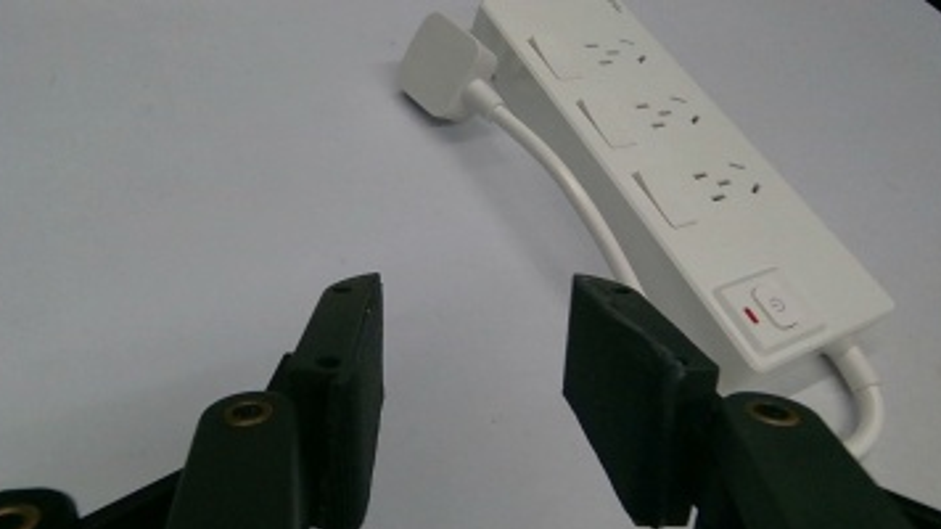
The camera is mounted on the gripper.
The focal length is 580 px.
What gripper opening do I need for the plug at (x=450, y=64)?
3.6cm
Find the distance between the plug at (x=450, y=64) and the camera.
24.6cm
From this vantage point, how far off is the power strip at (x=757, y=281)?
21.5cm
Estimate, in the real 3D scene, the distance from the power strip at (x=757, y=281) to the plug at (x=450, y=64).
15.2cm
